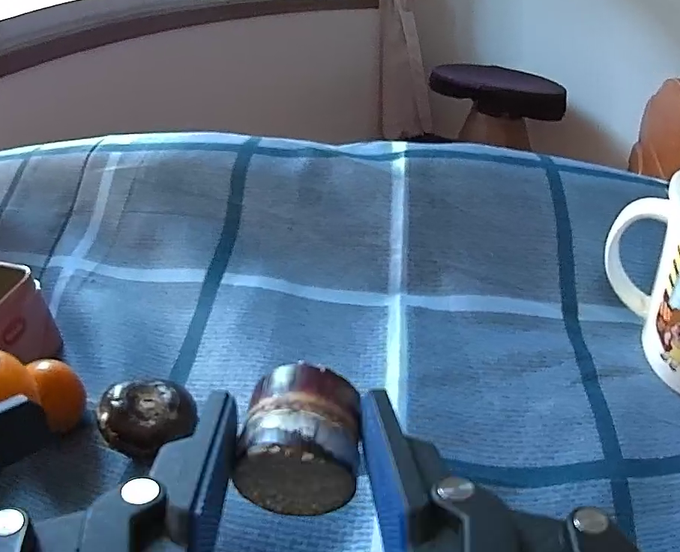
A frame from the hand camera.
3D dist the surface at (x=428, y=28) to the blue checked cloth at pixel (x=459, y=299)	8.0 ft
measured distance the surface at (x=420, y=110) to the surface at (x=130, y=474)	8.0 ft
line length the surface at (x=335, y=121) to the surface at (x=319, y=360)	6.6 ft
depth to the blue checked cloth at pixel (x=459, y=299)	0.8 ft
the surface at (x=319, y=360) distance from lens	0.7 ft
